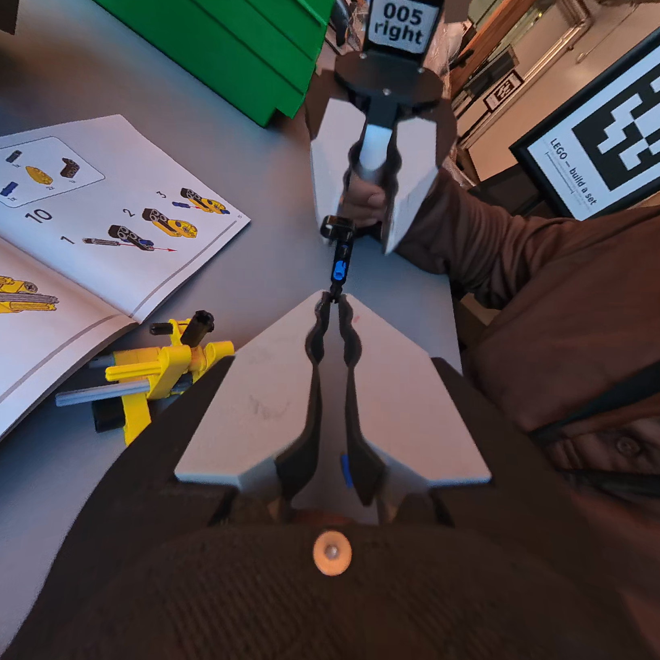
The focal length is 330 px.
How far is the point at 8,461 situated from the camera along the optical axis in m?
0.104

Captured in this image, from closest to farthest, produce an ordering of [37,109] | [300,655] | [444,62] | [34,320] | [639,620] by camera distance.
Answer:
[300,655]
[34,320]
[639,620]
[37,109]
[444,62]

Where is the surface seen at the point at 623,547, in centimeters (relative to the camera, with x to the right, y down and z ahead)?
(15.6, 11.6, 17.2)

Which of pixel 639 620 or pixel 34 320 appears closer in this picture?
pixel 34 320

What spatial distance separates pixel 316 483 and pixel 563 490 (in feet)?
0.402

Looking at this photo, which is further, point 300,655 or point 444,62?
point 444,62

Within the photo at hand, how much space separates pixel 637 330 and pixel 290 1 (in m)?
0.357

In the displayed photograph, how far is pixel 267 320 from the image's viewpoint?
200mm

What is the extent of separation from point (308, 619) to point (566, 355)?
11.50 inches

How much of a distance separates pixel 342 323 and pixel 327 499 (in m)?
0.096

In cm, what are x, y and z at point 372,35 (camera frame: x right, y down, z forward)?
(2.8, -19.5, 21.3)

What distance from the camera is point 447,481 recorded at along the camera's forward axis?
0.209ft

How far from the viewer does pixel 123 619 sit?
44 millimetres

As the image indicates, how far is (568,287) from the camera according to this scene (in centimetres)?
29.5

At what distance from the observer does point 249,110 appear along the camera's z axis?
312mm

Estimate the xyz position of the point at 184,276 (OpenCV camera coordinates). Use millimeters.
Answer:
(-77, -28, 174)

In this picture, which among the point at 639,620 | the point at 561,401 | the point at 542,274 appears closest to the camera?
the point at 639,620

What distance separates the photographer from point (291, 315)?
0.114 meters

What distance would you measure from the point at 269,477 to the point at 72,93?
0.856 ft

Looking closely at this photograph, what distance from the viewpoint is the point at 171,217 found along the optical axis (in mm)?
193

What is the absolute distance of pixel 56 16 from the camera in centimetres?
22.6
